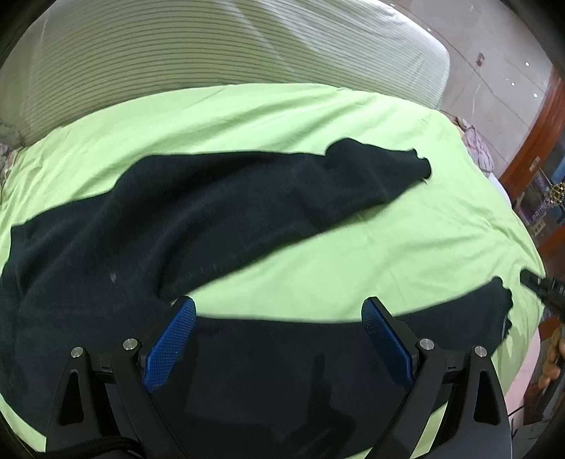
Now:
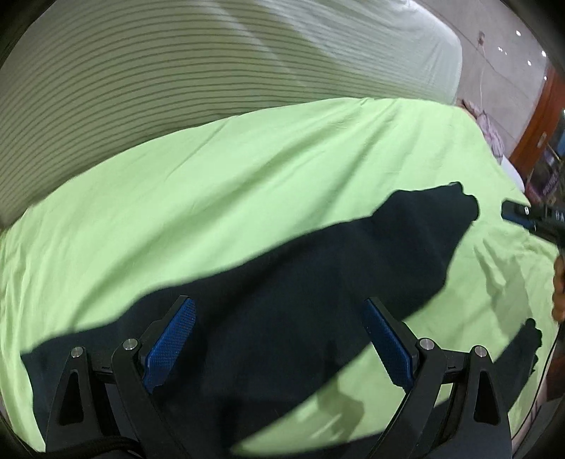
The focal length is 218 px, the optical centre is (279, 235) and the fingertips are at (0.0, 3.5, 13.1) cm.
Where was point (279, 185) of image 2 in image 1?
[256, 125]
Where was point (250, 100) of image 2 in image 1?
[246, 75]
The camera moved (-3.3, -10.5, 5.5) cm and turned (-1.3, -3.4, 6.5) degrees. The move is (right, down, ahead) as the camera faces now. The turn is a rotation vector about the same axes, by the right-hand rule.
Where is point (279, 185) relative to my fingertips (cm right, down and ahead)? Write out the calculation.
Match in image 1: (256, 125)
Lens distortion: too large to triangulate
Estimated depth ≈ 22.0 cm
Right of the camera ≈ 0.0 cm
Down from the camera ≈ -5.2 cm
From the fingertips = (right, down, depth) − fingertips = (0.0, -5.2, 22.0) − (0.0, 3.5, 13.1) = (0.0, -8.7, 8.9) cm
Would closing now pinch that exact spot? no
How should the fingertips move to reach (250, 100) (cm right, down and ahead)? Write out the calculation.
Match in image 1: (246, 75)
Lens distortion: too large to triangulate
Estimated depth ≈ 26.4 cm
Right of the camera ≈ -4.2 cm
Down from the camera ≈ -19.3 cm
From the fingertips = (right, down, depth) − fingertips = (-4.2, -19.3, 26.4) − (0.0, 3.5, 13.1) = (-4.2, -22.8, 13.3) cm
Would closing now pinch that exact spot? no
